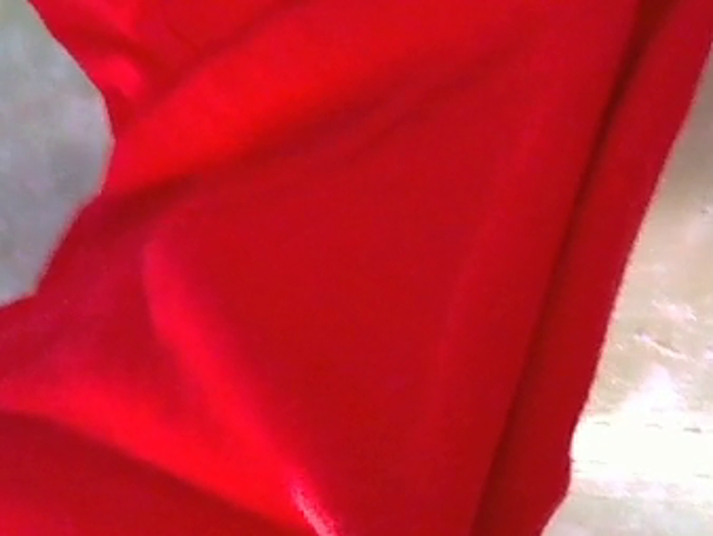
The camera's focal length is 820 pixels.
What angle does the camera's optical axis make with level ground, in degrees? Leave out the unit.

51

